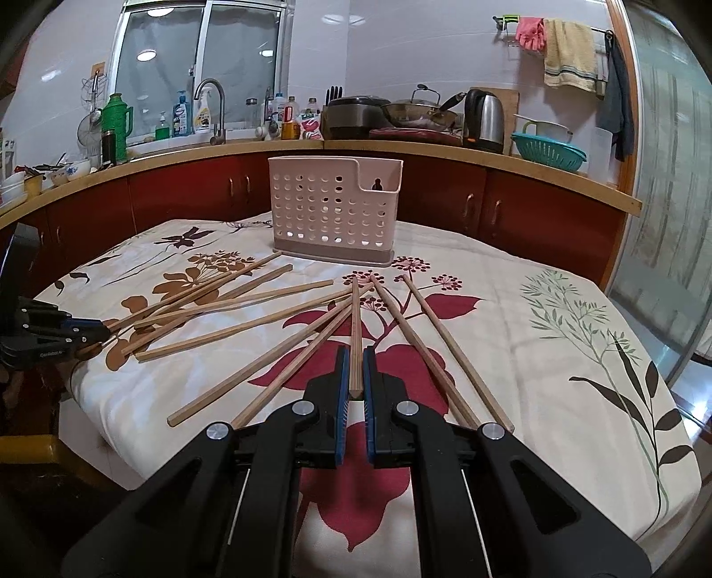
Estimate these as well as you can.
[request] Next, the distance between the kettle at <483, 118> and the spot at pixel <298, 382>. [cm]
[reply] 90.1
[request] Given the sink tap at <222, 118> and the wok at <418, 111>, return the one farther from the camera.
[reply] sink tap
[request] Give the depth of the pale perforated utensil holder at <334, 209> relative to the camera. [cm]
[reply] 35.8
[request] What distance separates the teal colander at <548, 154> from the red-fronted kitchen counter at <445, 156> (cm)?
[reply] 39.5
